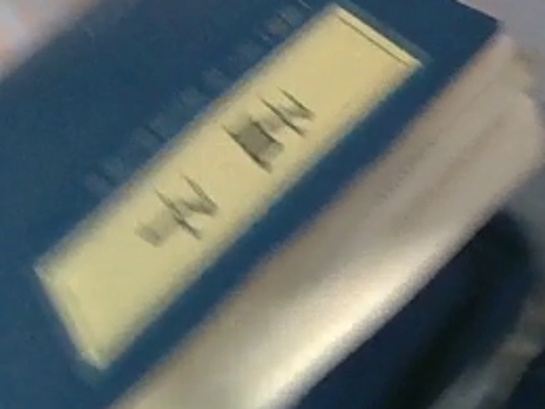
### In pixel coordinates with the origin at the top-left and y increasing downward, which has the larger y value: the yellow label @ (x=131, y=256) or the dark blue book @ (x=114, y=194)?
The yellow label.

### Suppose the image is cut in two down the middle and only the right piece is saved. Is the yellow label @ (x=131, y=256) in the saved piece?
No.

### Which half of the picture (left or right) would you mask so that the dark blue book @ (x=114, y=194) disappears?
Left.

